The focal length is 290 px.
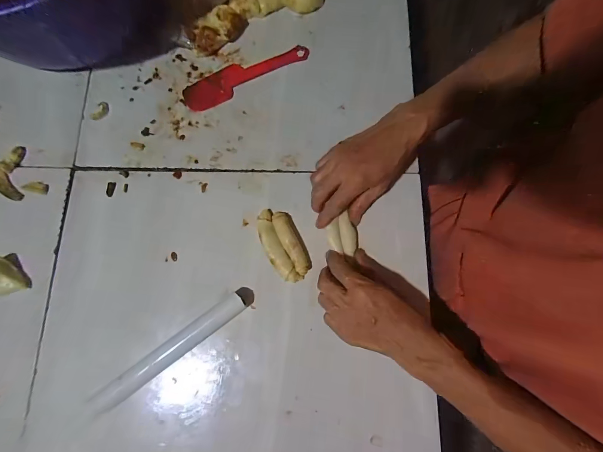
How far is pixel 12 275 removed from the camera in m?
0.383

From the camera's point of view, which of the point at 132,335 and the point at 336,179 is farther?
the point at 132,335

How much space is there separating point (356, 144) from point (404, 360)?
244 mm

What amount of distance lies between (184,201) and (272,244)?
0.670 ft

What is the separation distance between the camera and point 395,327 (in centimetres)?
30.4

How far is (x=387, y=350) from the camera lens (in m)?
0.307

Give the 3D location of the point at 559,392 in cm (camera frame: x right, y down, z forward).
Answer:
(22.9, 14.7, 25.9)

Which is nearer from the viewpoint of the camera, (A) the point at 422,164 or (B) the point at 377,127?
(B) the point at 377,127

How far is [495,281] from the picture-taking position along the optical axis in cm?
30.9

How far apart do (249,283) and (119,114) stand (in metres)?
0.325

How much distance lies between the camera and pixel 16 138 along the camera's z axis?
52.3 cm

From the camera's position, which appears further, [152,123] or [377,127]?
[152,123]

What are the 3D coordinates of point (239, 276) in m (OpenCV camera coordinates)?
(-0.104, 0.085, 0.494)

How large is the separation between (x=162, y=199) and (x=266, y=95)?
0.235 m

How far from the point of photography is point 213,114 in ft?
1.440

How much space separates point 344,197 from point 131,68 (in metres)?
0.394

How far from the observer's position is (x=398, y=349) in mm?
302

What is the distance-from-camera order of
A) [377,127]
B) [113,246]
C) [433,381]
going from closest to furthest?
[433,381]
[377,127]
[113,246]

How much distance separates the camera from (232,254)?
0.502 metres

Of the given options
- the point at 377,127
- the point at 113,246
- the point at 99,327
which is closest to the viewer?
the point at 377,127

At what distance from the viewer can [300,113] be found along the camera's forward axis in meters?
0.440

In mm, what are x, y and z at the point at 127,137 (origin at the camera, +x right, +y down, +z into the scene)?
(-252, -128, 424)

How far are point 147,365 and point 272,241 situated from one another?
211mm
